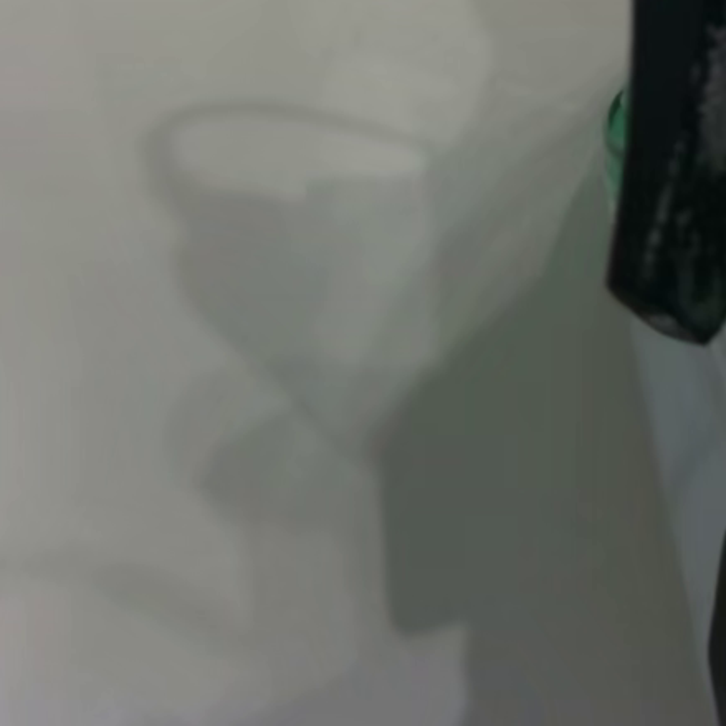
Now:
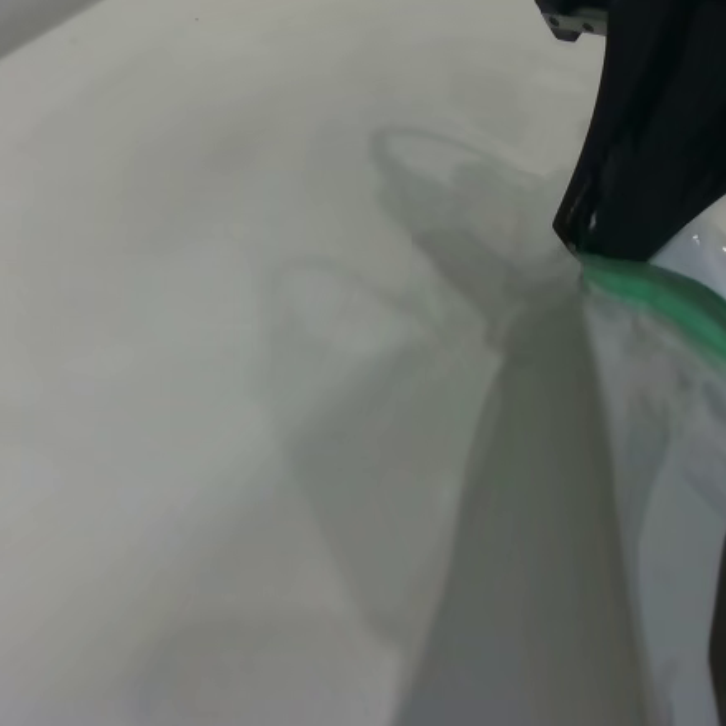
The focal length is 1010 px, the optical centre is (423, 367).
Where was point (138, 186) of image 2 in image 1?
out of view
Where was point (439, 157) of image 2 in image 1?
out of view
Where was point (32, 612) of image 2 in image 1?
out of view
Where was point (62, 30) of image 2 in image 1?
out of view
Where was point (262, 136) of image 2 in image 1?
out of view
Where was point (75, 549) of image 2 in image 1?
out of view
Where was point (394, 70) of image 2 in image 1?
out of view
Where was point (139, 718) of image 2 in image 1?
out of view
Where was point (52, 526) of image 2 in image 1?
out of view
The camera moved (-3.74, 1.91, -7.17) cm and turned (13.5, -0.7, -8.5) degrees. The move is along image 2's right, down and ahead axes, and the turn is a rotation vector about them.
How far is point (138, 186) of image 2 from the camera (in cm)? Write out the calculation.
Same point in image 1: out of view, so can't triangulate
Depth ≈ 32.8 cm
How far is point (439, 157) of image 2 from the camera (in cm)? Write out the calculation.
Same point in image 1: out of view, so can't triangulate
Depth ≈ 34.3 cm
